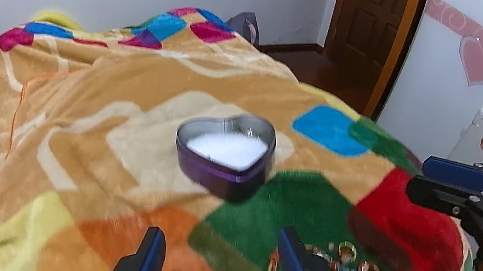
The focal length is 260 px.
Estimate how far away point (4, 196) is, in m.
0.213
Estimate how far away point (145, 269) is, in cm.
8.6
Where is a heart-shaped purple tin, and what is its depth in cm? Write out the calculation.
Pixel: (227, 155)
Endpoints: (179, 162), (273, 155)
Size in pixels = √((273 - 179)² + (162 - 155)²) = 94 px
Real size ≈ 9.0 cm
Depth = focal length × real size / size in pixels = 260 × 9.0 / 94 = 24.9 cm
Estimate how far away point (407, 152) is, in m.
0.326
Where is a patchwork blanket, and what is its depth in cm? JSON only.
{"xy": [70, 168], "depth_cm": 23.3}
